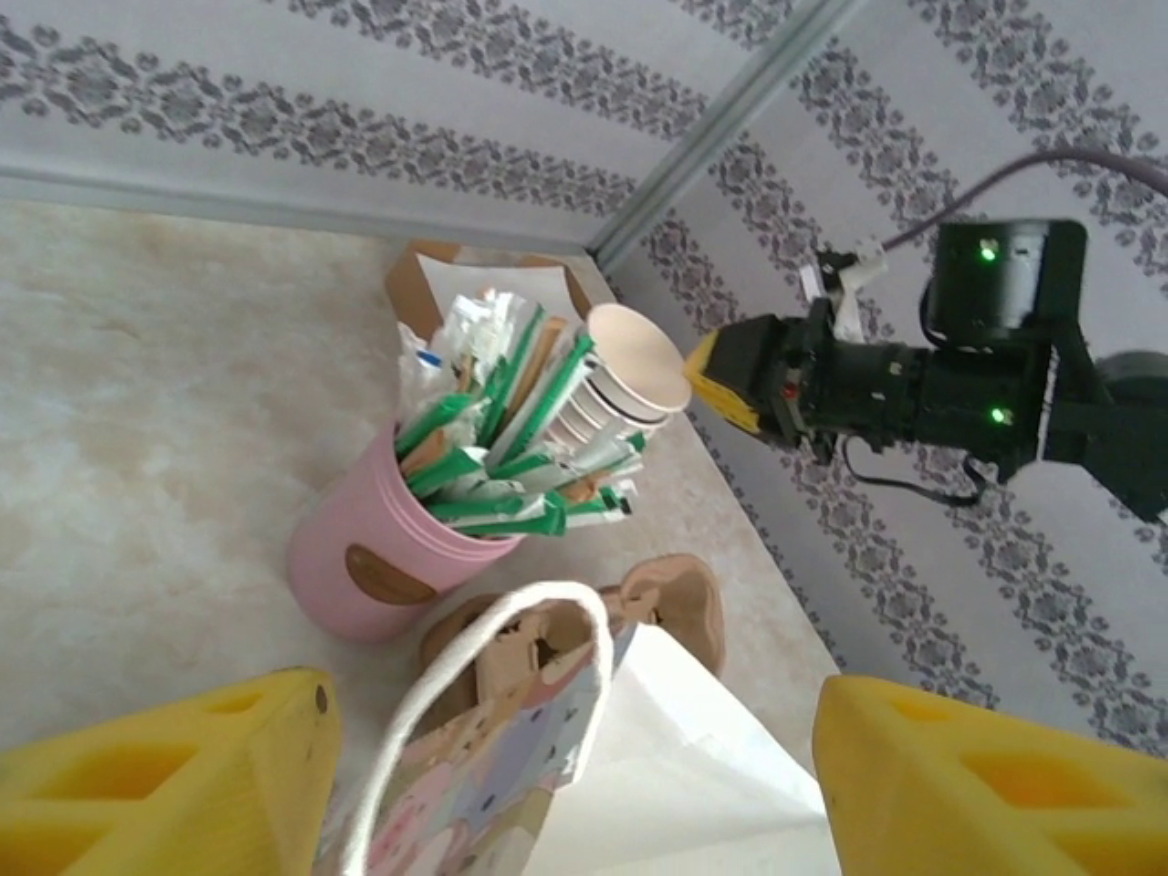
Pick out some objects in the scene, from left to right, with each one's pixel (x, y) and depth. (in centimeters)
- pink bucket: [369, 559], 40.6 cm
- brown cardboard box: [411, 298], 65.3 cm
- green white sugar stick: [448, 407], 32.1 cm
- green white sugar stick: [458, 462], 31.7 cm
- paper gift bag: [473, 796], 23.6 cm
- green white sugar stick: [484, 508], 34.5 cm
- green white sugar stick: [502, 382], 34.7 cm
- green white sugar stick: [546, 513], 33.5 cm
- paper cup: [557, 431], 47.9 cm
- green white sugar stick: [572, 362], 41.9 cm
- paper cup: [588, 398], 45.7 cm
- green white sugar stick: [614, 504], 36.1 cm
- paper cup: [641, 375], 47.3 cm
- brown cardboard cup holder: [677, 594], 53.3 cm
- paper gift bag: [679, 778], 29.2 cm

